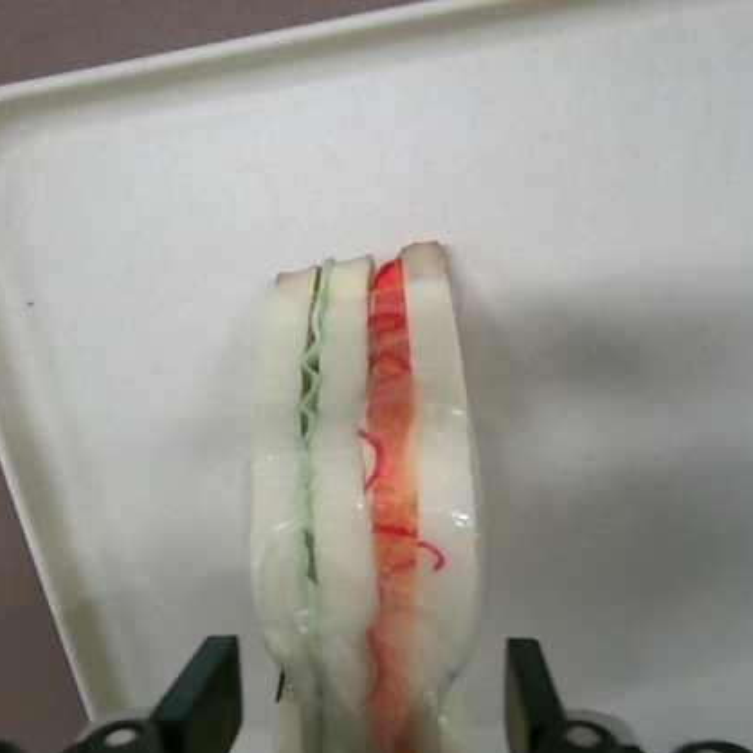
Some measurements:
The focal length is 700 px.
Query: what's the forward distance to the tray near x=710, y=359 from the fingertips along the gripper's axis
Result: 1.7 inches
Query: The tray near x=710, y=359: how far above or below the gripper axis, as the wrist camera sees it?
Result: Up by 2.7 inches
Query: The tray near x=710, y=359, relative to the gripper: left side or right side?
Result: Right
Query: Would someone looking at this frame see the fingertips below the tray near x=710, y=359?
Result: Yes
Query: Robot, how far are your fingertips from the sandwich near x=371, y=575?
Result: 1.2 inches
